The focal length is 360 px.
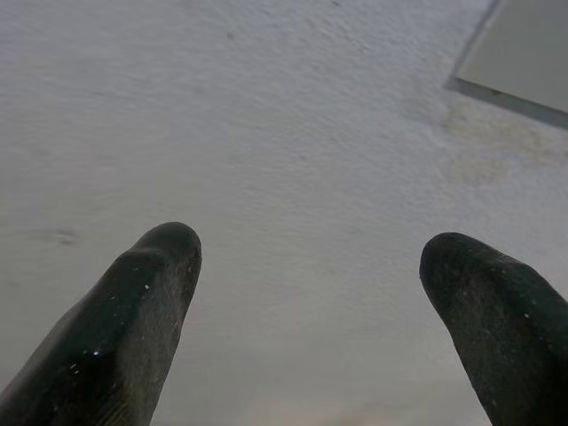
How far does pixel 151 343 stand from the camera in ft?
0.224

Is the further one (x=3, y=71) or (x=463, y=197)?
(x=463, y=197)

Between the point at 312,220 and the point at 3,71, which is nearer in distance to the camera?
the point at 3,71

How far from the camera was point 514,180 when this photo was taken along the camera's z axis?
0.750 feet

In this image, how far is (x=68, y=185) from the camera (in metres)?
0.223

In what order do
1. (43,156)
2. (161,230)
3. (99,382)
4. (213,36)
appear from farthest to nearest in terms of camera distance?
1. (43,156)
2. (213,36)
3. (161,230)
4. (99,382)

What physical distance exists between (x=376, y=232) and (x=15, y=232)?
249mm

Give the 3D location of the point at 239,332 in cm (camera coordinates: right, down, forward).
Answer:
(-4.3, 10.5, 32.0)

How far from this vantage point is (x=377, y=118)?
7.92 inches

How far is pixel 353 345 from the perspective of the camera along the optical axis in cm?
33.8

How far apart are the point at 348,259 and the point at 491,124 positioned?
0.128 metres

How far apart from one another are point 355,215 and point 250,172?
0.076 m

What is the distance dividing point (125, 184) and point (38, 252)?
0.317 feet

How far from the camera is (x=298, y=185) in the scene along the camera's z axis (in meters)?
0.227

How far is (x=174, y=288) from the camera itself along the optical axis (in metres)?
0.081

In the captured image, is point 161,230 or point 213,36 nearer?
point 161,230

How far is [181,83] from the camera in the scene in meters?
0.187

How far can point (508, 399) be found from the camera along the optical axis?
2.70 inches

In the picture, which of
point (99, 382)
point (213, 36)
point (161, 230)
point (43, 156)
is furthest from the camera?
point (43, 156)

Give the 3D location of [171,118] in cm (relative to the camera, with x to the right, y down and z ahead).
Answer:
(-6.4, -5.3, 19.8)

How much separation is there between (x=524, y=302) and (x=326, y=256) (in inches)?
7.89

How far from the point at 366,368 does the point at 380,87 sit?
0.931 ft

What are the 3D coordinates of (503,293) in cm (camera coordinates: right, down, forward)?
(4.3, 1.6, 7.1)
